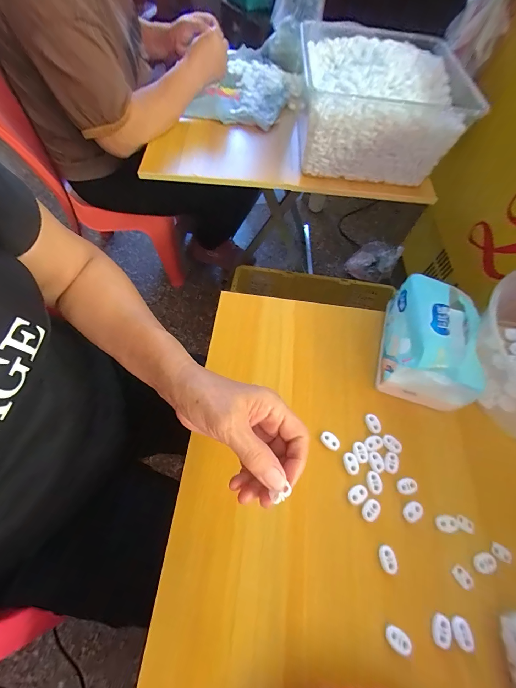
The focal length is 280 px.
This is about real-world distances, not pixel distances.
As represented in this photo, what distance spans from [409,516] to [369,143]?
22.36 inches

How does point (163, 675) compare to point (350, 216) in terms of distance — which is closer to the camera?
point (163, 675)

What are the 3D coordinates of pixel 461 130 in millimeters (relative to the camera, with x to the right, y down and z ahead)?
(348, -365, 478)

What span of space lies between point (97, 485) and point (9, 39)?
2.457 ft

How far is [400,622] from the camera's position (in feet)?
0.84

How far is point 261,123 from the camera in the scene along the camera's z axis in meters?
0.63

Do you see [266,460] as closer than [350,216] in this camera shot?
Yes

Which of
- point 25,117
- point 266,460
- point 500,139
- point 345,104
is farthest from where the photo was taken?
point 500,139

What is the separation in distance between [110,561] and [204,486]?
214mm

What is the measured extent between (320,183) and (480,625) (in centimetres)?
64.9

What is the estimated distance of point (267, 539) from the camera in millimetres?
282

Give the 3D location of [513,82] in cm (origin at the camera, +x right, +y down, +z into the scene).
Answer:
(59.8, -61.1, 65.4)

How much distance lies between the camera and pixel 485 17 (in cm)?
67.9

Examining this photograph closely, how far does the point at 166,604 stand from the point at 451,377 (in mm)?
352

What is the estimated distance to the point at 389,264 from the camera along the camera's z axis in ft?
3.50

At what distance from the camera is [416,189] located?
1.868ft

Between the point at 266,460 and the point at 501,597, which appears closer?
the point at 266,460

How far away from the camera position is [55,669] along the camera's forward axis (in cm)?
58.5

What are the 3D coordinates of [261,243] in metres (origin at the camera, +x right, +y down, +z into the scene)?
(0.014, -0.418, 1.164)

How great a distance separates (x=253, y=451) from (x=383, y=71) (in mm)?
641

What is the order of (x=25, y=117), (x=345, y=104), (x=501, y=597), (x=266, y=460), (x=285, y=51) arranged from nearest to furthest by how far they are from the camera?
(x=266, y=460)
(x=501, y=597)
(x=345, y=104)
(x=25, y=117)
(x=285, y=51)

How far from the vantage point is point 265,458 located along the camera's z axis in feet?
0.71

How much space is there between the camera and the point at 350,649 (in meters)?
0.24
